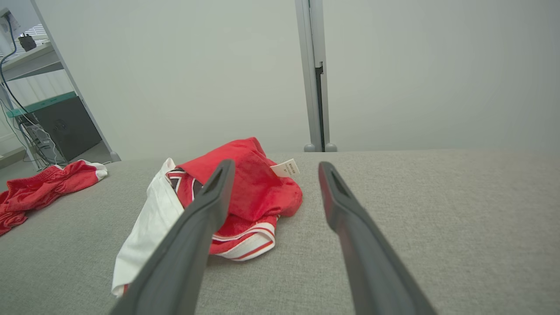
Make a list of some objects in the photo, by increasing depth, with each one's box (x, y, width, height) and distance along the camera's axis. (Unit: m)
1. red cloth garment: [167, 137, 135, 124], 0.257 m
2. red and white shirt: [112, 138, 190, 158], 0.257 m
3. black computer case: [18, 96, 84, 65], 1.734 m

